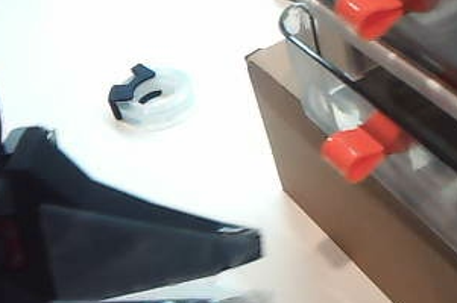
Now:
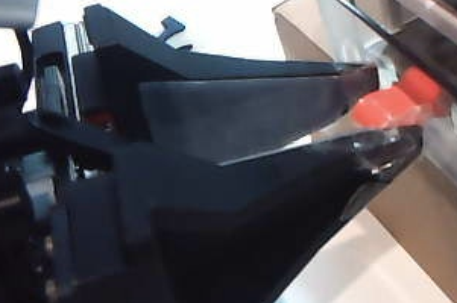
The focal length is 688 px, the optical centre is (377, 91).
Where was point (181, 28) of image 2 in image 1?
[151, 74]
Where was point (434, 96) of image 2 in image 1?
[395, 135]
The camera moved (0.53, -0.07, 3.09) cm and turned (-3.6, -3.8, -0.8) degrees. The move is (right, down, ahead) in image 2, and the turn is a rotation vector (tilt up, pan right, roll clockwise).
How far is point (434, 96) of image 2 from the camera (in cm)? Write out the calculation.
Same point in image 1: (395, 135)
Lens distortion: small
Without the rotation = (395, 135) rotated by (3.6, 3.8, 0.8) degrees = (440, 92)
Disparity in x = 440 − 434 = 6 px, too small to triangulate
Estimated depth ≈ 19.0 cm
